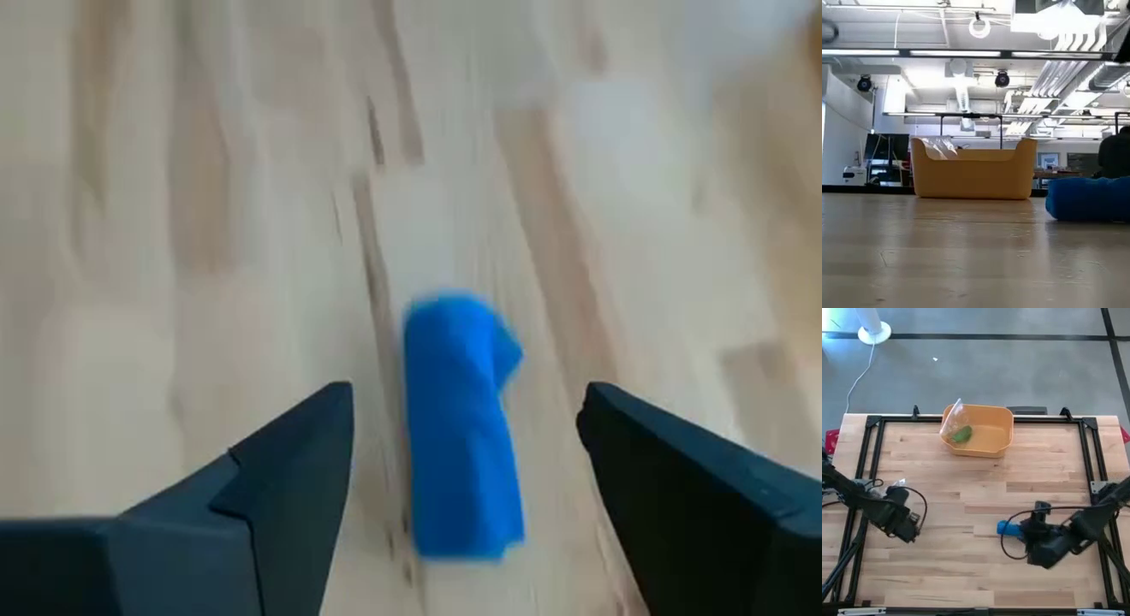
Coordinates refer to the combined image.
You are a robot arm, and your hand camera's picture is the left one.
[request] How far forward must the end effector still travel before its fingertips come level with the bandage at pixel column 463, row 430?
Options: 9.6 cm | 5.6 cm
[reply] 9.6 cm
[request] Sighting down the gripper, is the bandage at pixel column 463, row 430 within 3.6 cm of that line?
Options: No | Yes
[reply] No
